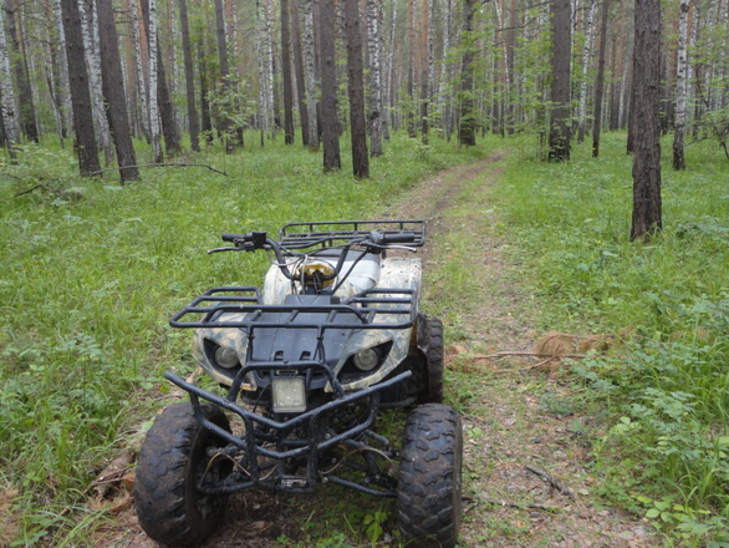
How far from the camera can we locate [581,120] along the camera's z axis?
67.0ft

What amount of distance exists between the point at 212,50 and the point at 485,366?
1026 inches

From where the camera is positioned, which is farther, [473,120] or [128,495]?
[473,120]

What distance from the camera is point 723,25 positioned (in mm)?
13614

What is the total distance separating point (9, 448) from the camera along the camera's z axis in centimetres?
318

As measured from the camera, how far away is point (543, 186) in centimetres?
1196

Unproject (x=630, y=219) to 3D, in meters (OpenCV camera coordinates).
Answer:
(4.24, -0.86, 7.85)

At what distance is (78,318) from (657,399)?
4775 mm

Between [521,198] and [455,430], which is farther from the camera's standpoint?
[521,198]

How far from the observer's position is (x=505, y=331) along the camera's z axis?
506 centimetres

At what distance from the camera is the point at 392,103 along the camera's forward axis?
3771 cm

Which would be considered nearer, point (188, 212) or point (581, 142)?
point (188, 212)

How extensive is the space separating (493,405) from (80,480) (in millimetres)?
2742

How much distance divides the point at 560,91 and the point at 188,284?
1464cm

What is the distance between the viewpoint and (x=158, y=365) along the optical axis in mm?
4430

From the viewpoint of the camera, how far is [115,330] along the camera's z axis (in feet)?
15.5

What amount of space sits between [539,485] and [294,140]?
2618 centimetres

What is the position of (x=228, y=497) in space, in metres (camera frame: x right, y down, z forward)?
(-0.75, 1.24, 2.91)

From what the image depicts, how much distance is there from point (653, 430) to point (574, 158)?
16.6 metres

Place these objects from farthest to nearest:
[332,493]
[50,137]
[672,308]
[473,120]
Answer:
[50,137] → [473,120] → [672,308] → [332,493]

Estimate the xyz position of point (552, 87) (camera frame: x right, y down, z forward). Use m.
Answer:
(6.29, -6.20, 16.39)

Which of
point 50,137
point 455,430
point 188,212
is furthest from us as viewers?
point 50,137

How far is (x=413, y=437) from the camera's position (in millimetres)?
2463
